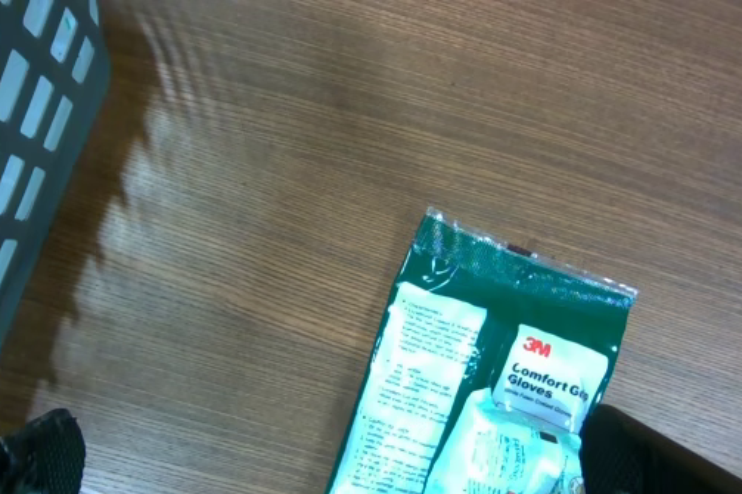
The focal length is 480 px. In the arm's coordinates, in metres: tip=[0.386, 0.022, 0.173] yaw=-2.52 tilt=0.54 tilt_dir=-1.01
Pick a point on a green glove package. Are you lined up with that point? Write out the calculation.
Green glove package: pixel (500, 332)
Going straight down, the gripper lands at: (319, 351)
Gap right in the picture: about 0.103 m
Gap up in the picture: about 0.012 m
Picture right, in the arm's axes = (cos(yaw), sin(yaw)) = (cos(-2.52), sin(-2.52)) = (-0.813, -0.582)
Picture up, in the arm's axes = (-sin(yaw), cos(yaw)) = (0.582, -0.813)
Move = gap right * picture right + gap up * picture up = 0.103 * (-0.813, -0.582) + 0.012 * (0.582, -0.813) = (-0.077, -0.070) m
Target = tip + move = (0.386, 0.022) + (-0.077, -0.070) = (0.309, -0.048) m
Length of the move = sqrt((-0.077)^2 + (-0.070)^2) = 0.104 m
Lined up (within 0.02 m)? 0.104 >= 0.02, so no
